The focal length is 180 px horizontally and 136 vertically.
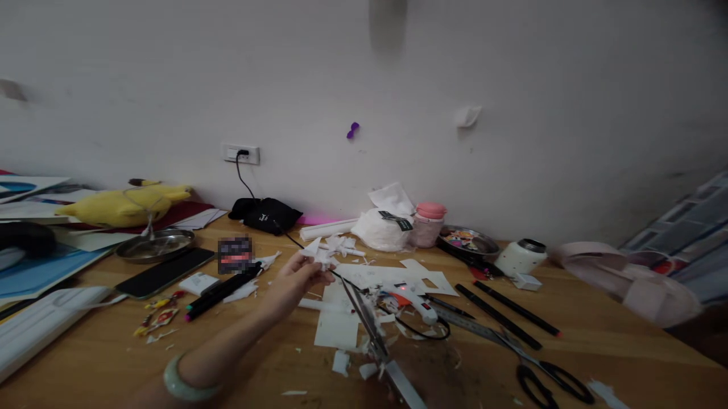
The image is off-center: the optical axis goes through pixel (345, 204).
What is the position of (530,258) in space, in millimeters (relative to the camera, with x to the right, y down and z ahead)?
(454, 175, 442)

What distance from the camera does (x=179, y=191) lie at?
560 mm

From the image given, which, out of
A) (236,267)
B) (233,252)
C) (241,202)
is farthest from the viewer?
(241,202)

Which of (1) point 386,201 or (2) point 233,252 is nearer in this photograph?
(2) point 233,252

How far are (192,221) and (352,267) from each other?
1.728 ft

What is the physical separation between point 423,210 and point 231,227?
59.5 centimetres

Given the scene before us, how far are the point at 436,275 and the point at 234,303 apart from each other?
447mm

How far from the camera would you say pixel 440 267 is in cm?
48.9

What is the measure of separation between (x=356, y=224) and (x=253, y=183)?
1.306 ft

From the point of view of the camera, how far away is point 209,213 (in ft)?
2.068

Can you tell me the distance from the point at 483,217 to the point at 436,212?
0.212 m

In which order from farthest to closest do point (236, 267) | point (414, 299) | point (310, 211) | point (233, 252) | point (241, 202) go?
point (310, 211) > point (241, 202) > point (233, 252) > point (236, 267) > point (414, 299)

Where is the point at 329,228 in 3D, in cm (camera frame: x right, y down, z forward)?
(-4.8, 10.0, 55.4)

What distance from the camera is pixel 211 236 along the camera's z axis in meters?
0.515

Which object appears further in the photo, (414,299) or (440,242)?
(440,242)

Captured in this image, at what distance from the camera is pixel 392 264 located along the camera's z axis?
0.478 meters

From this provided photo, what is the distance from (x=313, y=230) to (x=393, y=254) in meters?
0.252

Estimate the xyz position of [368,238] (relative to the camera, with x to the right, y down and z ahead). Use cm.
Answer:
(7.0, 13.6, 52.9)

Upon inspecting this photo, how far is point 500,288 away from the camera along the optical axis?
0.443 m

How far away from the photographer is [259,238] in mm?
526

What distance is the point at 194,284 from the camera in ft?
1.116

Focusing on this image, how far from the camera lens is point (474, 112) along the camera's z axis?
1.489 ft
